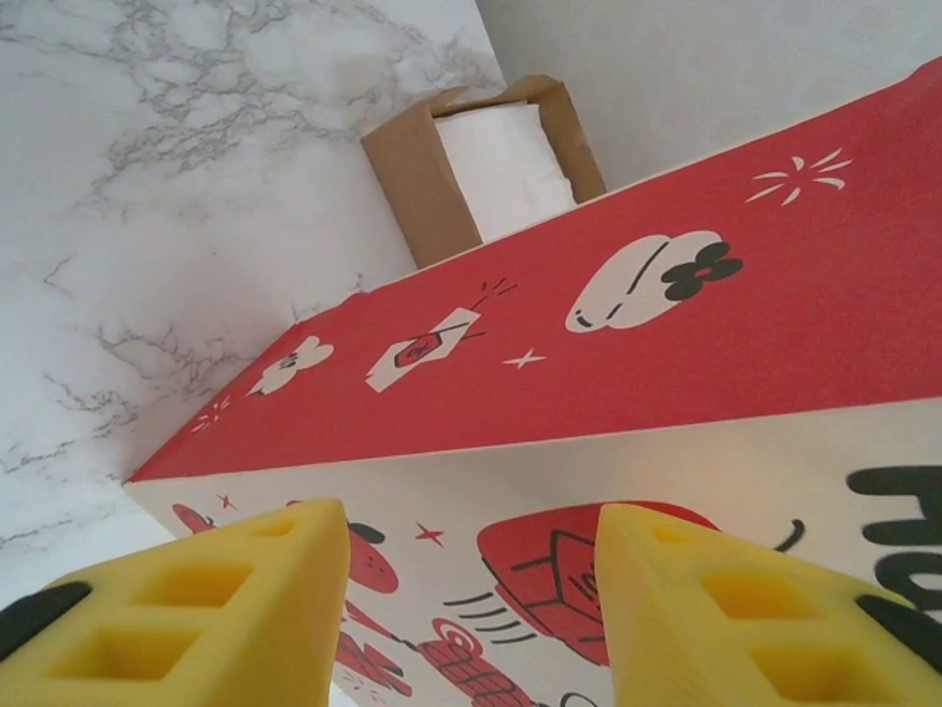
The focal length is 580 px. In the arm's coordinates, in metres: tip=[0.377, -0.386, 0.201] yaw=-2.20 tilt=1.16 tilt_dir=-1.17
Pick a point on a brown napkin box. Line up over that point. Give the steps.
Brown napkin box: pixel (479, 164)
Going straight down, the gripper lands at: (82, 551)
Error right in the image ≈ 0.179 m
Error up in the image ≈ 0.271 m
Image right, in the arm's axes = (cos(yaw), sin(yaw)) = (cos(-2.20), sin(-2.20)) = (-0.589, -0.808)
Image up, in the arm's axes = (-sin(yaw), cos(yaw)) = (0.808, -0.589)
Move = error right × image right + error up × image up = 0.179 × (-0.589, -0.808) + 0.271 × (0.808, -0.589) = (0.114, -0.304) m
Goal = tip + move = (0.377, -0.386) + (0.114, -0.304) = (0.491, -0.690) m
Distance to move = √(0.114² + (-0.304)²) = 0.325 m
Lined up to begin with (within 0.02 m)? 0.325 ≥ 0.02, so no
